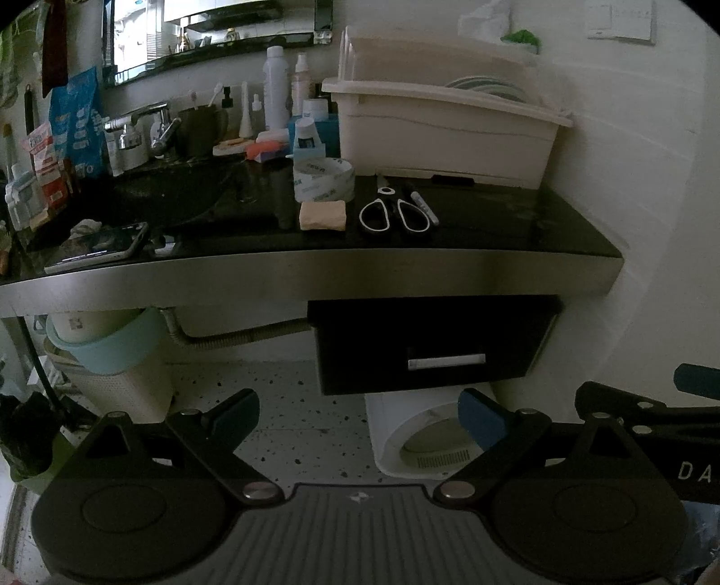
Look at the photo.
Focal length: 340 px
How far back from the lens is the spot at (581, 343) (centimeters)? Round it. 52 centimeters
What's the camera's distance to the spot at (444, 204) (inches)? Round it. 18 inches
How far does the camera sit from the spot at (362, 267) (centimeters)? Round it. 37 centimeters
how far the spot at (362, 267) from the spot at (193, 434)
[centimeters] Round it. 30 centimeters
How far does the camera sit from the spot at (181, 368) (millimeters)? 1135 millimeters
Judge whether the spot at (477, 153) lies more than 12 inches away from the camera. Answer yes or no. Yes
